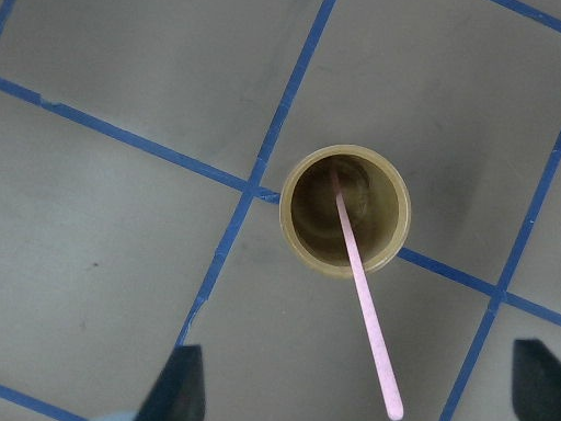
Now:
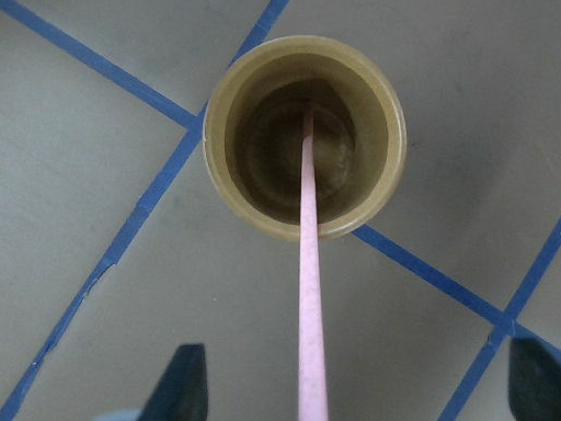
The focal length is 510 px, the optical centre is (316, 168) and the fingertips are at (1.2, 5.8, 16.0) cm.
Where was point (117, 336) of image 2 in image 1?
[218, 351]
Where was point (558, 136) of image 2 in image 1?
[518, 149]
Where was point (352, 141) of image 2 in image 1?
[366, 183]
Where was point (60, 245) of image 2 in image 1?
[163, 291]
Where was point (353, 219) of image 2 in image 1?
[384, 258]
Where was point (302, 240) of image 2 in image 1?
[356, 279]
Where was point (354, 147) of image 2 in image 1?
[368, 186]
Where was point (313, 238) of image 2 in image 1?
[363, 276]
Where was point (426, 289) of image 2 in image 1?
[436, 279]
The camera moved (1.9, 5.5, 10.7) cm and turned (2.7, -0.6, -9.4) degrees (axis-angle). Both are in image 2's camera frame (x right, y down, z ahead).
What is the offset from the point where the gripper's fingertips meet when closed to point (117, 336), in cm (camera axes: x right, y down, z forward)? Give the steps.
In image 1: (218, 351)
Lens distortion: small
Without the rotation = (218, 351) rotated by (-2.7, 0.6, 9.4) degrees = (191, 360)
Disparity in x = 191 - 117 = 74 px
Pixels from centre = 191 - 316 = -125 px
Depth = (focal length · move right - pixels from centre · move ahead) / disparity = (510 · 1.9 - (-125) · 10.7) / 74 = (969 - (-1337.5)) / 74 = 2306.5 / 74 = 31.2 cm
Right of the camera = (x - centre x) · depth / focal length = (117 - 316) · 31.2 / 510 = -12.2 cm
Down from the camera = (y - centre y) · depth / focal length = (336 - 168) · 31.2 / 510 = 10.3 cm
From the fingertips = (right, down, depth) - fingertips = (-12.2, 10.3, 31.2) - (1.2, 5.8, 16.0) = (-13.4, 4.5, 15.2) cm
Is that point where the fingertips would close? no
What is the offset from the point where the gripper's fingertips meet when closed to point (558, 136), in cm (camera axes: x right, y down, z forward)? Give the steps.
In image 1: (518, 149)
Lens distortion: small
Without the rotation = (518, 149) rotated by (-2.7, 0.6, 9.4) degrees = (523, 207)
Disparity in y = 207 - 136 = 71 px
Pixels from centre = 207 - 168 = 39 px
Depth = (focal length · move down - pixels from centre · move ahead) / disparity = (510 · 5.5 - 39 · 10.7) / 71 = (2805 - 417.3) / 71 = 2387.7 / 71 = 33.6 cm
Right of the camera = (x - centre x) · depth / focal length = (558 - 316) · 33.6 / 510 = 15.9 cm
Down from the camera = (y - centre y) · depth / focal length = (136 - 168) · 33.6 / 510 = -2.1 cm
From the fingertips = (right, down, depth) - fingertips = (15.9, -2.1, 33.6) - (1.2, 5.8, 16.0) = (14.7, -7.9, 17.6) cm
Is that point where the fingertips would close? no
